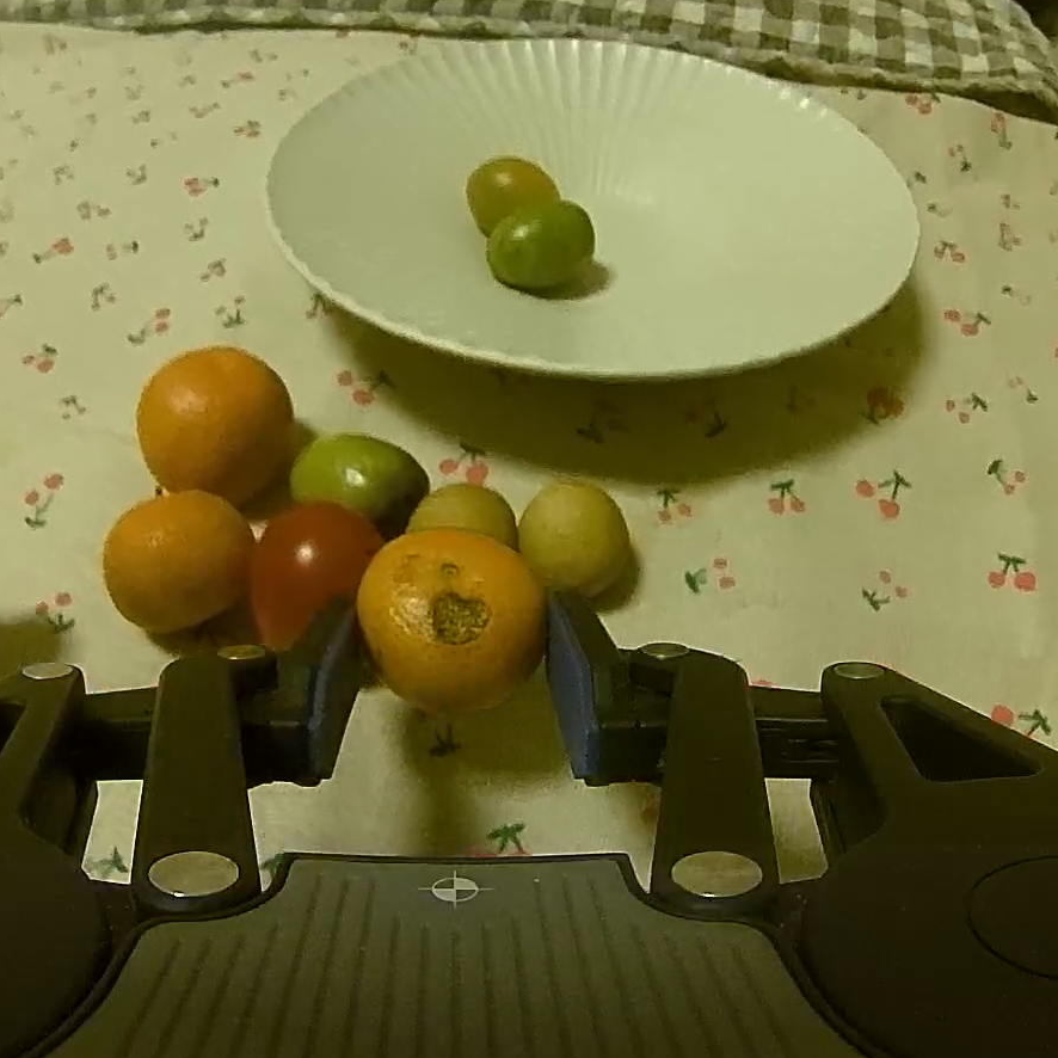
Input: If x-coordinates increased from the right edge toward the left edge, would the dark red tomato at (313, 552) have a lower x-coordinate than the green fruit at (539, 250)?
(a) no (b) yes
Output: (a)
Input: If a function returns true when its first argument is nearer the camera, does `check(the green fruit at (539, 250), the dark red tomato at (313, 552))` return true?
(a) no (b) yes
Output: (a)
